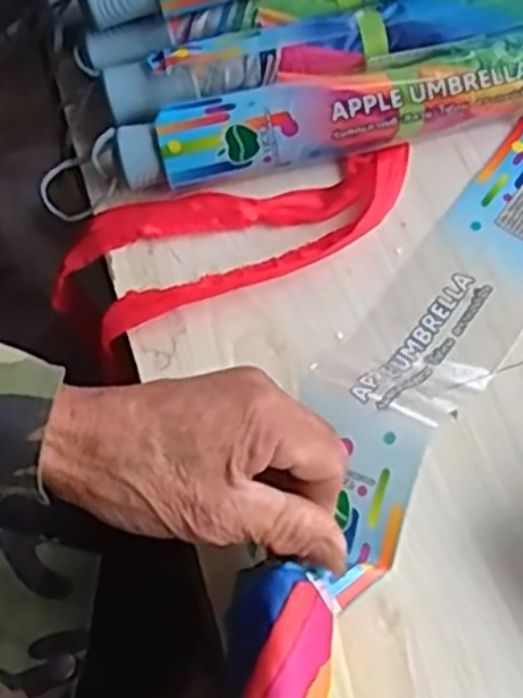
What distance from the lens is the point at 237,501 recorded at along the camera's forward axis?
1.174 feet

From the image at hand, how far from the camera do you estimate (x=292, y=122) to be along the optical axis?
0.477 metres

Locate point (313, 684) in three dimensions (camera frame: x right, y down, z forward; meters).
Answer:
(0.023, 0.144, 0.376)

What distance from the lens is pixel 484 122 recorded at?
0.513 meters

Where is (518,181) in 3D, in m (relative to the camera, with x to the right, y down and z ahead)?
(0.157, -0.102, 0.501)

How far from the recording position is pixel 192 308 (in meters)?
0.483

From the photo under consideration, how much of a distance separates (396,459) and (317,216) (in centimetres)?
16.6

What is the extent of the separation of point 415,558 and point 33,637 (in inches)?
8.56

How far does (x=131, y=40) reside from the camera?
513mm

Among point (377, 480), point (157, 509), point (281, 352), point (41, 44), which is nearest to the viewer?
point (157, 509)

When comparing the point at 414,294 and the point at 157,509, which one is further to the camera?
the point at 414,294

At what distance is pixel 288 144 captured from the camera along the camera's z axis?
0.484 m

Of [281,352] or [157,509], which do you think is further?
[281,352]

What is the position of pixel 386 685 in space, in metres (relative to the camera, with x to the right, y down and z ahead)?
(0.059, 0.158, 0.410)

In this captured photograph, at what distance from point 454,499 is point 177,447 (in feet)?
0.535

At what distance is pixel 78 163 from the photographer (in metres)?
0.524

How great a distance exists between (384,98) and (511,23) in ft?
0.328

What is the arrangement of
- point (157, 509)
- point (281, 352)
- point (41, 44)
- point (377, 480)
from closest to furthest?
point (157, 509) < point (377, 480) < point (281, 352) < point (41, 44)

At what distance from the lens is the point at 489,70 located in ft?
1.568

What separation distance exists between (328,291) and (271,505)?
0.526ft

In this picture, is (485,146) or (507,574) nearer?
(507,574)

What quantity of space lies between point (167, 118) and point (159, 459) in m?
0.227

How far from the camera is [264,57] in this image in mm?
493
